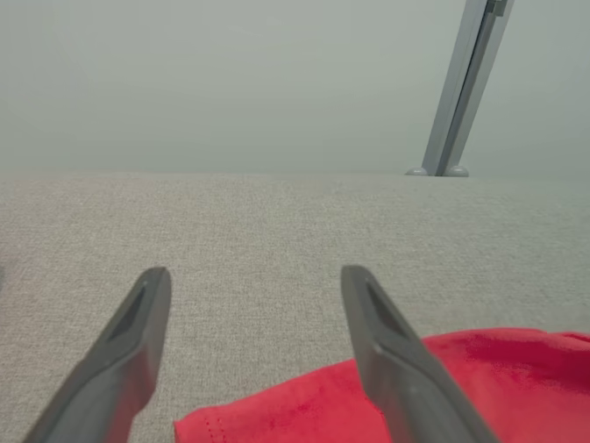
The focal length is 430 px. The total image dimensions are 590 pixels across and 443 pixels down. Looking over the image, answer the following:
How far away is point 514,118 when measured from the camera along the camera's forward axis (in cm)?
71.0

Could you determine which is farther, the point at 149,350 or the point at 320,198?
the point at 320,198

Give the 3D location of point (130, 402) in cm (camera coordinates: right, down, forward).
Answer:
(-2.9, 3.2, 7.2)

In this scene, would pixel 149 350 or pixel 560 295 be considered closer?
pixel 149 350

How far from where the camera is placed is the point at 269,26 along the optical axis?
59.5cm

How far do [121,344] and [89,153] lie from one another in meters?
0.673

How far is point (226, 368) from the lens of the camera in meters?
0.204

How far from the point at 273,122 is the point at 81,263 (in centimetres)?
45.0

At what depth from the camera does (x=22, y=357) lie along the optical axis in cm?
20.2

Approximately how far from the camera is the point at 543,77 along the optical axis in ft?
2.211

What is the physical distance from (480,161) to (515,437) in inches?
25.61

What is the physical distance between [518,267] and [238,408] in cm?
21.2

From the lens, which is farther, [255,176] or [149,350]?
[255,176]

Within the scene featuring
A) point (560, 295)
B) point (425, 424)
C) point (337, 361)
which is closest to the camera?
point (425, 424)

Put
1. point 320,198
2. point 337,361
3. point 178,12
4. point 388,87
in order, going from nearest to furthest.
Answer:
point 337,361 → point 320,198 → point 178,12 → point 388,87

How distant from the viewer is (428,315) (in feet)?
0.801

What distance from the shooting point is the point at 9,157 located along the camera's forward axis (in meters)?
0.658

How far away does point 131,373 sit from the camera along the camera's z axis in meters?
0.073

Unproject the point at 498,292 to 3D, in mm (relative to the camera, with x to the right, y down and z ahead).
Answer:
(122, 43, 265)

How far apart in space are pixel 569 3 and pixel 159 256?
0.660 m

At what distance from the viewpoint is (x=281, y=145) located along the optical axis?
2.259 ft

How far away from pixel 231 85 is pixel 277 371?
0.511 metres

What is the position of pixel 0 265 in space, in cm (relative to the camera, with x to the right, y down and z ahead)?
(-18.9, 2.8, 26.1)
